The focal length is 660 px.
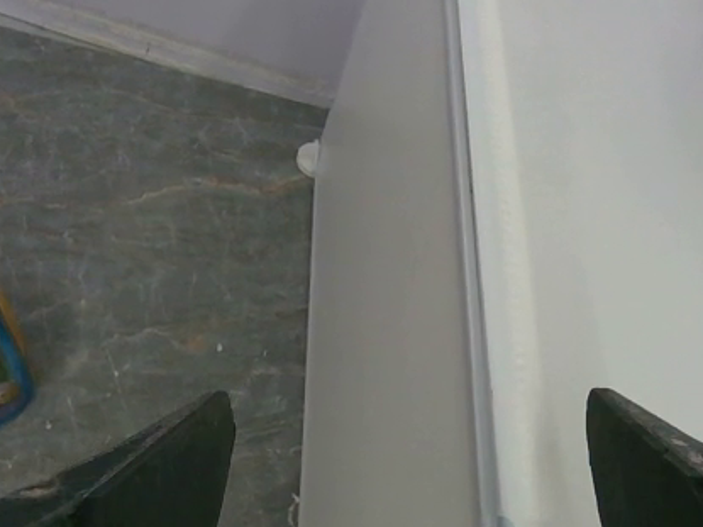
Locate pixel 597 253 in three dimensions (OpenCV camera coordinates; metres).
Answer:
(0.084, -0.003, 0.221)

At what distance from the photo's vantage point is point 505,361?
0.188 metres

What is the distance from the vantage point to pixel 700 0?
1.066 feet

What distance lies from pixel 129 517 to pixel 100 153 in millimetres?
508

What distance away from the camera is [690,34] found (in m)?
0.307

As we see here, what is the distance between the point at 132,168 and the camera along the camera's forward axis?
0.562 meters

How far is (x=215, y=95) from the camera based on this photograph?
0.625 m

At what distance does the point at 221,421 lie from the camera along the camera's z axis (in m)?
0.143

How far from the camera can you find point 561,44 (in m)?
0.274

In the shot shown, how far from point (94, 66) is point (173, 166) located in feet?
0.397

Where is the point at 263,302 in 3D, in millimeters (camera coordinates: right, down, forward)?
(-68, 32, 528)

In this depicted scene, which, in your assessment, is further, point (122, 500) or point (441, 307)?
point (441, 307)

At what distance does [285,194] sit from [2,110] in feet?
0.751

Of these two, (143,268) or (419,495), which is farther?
(143,268)

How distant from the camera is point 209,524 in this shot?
5.22 inches

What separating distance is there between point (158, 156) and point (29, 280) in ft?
0.481

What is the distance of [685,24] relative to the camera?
309 millimetres

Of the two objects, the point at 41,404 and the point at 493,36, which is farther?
the point at 41,404

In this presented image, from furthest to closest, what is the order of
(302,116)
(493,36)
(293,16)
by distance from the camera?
(302,116)
(293,16)
(493,36)

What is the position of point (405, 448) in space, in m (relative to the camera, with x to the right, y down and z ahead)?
(0.020, 0.067, 0.234)

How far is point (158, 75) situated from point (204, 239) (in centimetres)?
17.5

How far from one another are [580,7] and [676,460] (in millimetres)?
251

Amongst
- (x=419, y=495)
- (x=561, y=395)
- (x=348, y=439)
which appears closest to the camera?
(x=561, y=395)
